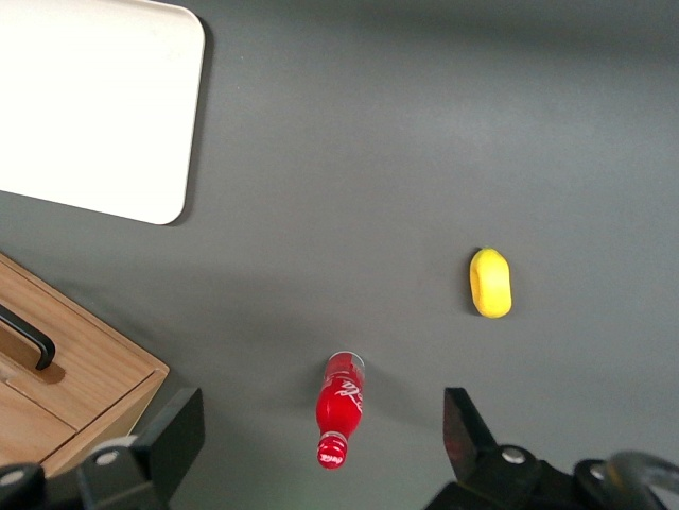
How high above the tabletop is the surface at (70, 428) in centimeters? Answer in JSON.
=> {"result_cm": 16.8}
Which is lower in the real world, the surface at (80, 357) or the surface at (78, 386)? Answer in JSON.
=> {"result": "surface at (80, 357)"}
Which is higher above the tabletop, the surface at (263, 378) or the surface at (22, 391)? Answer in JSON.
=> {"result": "surface at (22, 391)"}
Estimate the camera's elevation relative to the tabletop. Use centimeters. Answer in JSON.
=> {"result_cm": 52.4}
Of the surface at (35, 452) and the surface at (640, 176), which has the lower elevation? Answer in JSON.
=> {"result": "surface at (640, 176)"}
